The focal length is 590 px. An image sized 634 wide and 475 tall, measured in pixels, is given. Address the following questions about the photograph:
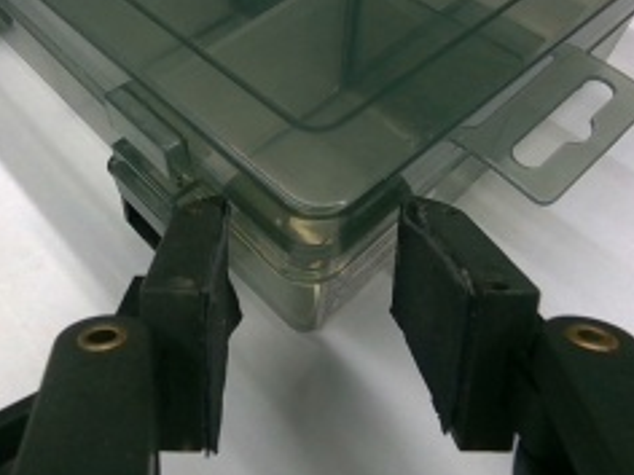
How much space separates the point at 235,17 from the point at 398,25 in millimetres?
76

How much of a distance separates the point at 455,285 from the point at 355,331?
61 millimetres

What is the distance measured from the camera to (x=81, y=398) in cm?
5.5

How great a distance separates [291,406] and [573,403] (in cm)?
7.2

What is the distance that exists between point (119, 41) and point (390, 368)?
0.086 m

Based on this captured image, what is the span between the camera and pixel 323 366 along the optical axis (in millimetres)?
129

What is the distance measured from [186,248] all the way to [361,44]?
8.9cm

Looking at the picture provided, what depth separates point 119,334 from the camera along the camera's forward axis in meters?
0.065

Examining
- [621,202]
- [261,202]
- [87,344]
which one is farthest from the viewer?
[621,202]

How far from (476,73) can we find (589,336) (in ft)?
0.157

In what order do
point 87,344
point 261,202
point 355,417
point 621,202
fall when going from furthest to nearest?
point 621,202
point 355,417
point 261,202
point 87,344

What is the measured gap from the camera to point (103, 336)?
0.066m

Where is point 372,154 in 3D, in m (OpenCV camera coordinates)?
(0.008, -0.012, 0.086)

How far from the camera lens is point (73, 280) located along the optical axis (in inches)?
5.36

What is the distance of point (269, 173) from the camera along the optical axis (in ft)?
0.268

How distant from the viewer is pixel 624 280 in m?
0.145

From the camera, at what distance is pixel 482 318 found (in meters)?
0.072

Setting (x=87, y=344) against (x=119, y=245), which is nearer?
(x=87, y=344)

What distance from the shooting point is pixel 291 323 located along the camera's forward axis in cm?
12.9

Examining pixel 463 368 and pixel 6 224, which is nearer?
pixel 463 368

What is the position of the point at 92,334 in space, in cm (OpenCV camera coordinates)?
(-2.6, 1.1, 6.5)

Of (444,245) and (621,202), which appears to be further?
(621,202)

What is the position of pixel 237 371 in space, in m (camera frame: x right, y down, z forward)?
(-0.017, 0.029, 0.127)
